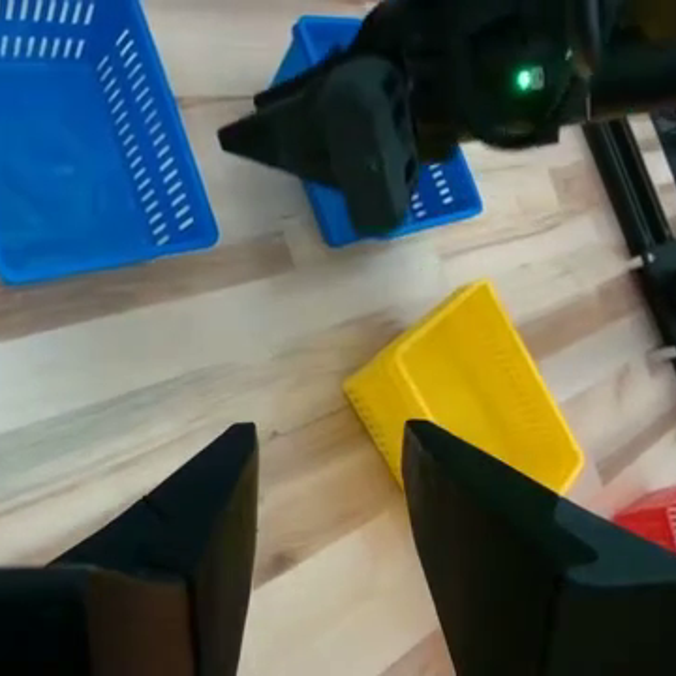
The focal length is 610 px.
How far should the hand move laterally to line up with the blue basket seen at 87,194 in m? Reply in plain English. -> Around 0.116 m to the left.
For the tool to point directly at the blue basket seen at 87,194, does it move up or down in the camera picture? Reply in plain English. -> Up, in the camera frame.
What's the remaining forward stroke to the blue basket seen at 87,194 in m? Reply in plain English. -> Approx. 0.252 m.
